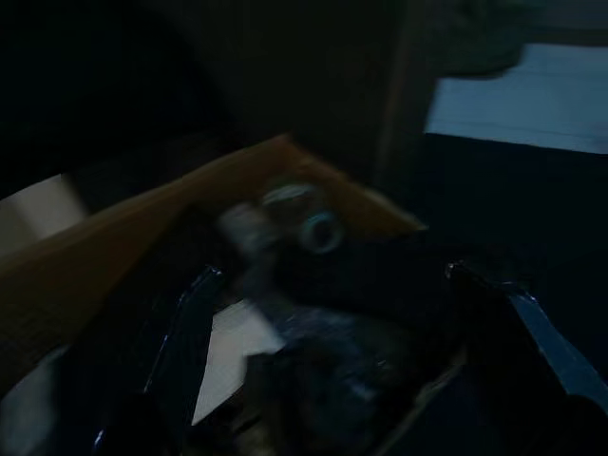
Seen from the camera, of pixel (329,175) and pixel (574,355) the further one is pixel (329,175).
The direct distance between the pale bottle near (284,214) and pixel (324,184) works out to 63 mm.
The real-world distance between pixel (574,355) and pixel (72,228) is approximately 371 mm.
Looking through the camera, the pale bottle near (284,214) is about 400 mm away.
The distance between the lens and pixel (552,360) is 70 mm.
